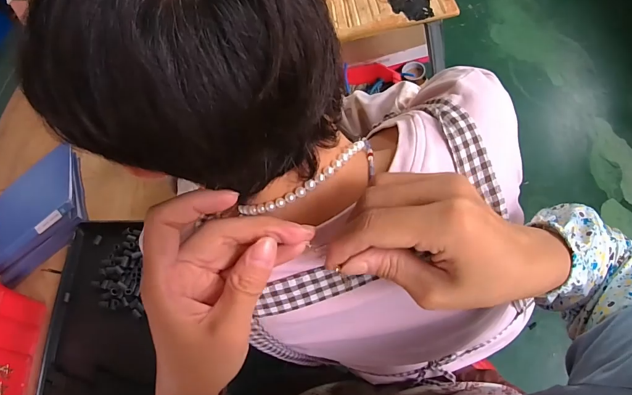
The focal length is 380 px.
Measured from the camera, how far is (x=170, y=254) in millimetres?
188

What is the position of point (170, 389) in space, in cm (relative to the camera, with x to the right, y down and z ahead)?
(-7.8, 11.8, 19.4)

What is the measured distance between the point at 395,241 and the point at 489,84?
18.2 cm

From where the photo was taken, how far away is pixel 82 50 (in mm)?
134

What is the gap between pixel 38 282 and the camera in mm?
667

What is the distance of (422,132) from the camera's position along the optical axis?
0.862ft

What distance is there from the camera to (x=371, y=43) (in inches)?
47.42

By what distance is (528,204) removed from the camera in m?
1.144

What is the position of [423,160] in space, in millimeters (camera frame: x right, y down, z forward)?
(74, -23, 253)

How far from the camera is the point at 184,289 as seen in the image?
192 millimetres

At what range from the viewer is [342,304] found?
0.273 metres

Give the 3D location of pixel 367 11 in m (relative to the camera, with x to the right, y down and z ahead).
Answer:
(0.131, -0.417, 0.796)

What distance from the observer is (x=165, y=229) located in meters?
0.186
